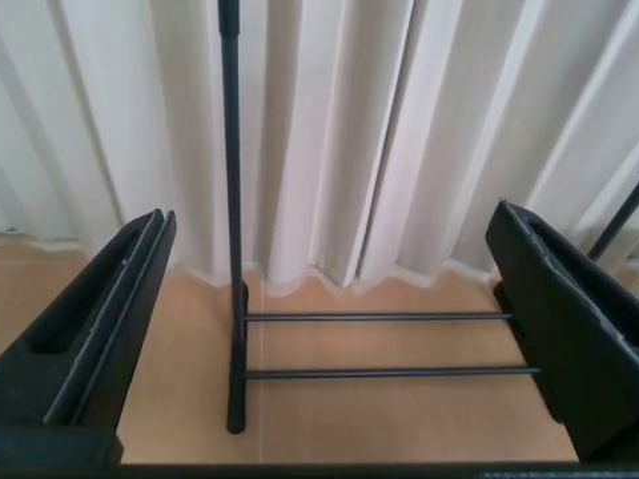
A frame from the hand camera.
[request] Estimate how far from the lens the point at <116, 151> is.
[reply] Maybe 0.950 meters.
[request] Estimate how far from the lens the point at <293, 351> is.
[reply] Maybe 1.110 meters.
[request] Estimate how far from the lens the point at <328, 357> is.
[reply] Maybe 1.109 meters.
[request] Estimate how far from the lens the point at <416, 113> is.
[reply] Maybe 0.951 meters.
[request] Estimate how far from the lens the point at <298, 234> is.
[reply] Maybe 1.153 meters.
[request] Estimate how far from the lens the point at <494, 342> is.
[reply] Maybe 1.190 meters.
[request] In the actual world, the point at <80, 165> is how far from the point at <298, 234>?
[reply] 0.559 meters
